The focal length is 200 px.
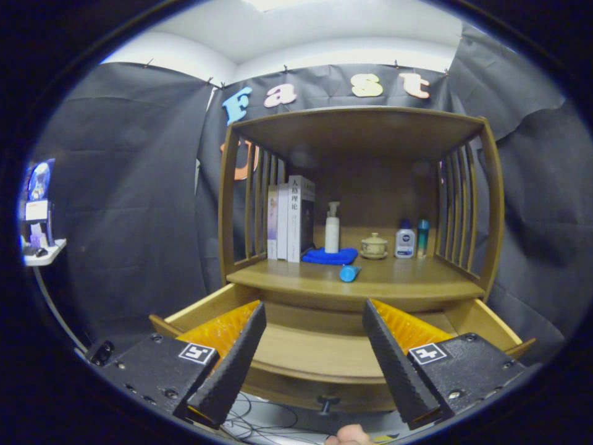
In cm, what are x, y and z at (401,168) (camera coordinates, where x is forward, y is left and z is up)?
(57.3, -34.3, 21.0)

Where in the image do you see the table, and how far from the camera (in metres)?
(411, 281), 0.345 metres

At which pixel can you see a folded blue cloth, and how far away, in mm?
(330, 256), 531 mm

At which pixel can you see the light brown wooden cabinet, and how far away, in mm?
[359,124], 365 mm

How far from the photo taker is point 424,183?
1.798 ft

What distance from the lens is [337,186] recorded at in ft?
2.149

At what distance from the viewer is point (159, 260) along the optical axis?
85.1 cm

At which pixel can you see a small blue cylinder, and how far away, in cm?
[349,273], 37.7 cm

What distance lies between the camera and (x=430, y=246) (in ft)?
1.801

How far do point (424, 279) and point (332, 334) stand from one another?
239mm

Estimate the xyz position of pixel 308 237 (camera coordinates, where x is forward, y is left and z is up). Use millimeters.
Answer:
(629, -38, -53)

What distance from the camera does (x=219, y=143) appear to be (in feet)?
3.684

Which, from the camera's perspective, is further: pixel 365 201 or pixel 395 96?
pixel 395 96

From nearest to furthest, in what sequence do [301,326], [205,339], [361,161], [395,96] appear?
[205,339]
[301,326]
[361,161]
[395,96]

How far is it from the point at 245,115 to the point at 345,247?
3.701 ft

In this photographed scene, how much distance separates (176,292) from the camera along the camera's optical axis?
90.2 cm

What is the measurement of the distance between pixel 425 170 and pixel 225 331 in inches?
27.70

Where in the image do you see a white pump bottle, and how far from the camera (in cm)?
(332, 230), 62.0 cm

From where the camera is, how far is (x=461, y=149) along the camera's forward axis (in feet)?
1.106

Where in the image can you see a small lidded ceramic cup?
[374,245]

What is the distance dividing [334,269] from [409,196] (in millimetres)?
374

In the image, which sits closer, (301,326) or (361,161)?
(301,326)

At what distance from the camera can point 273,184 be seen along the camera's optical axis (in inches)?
23.16
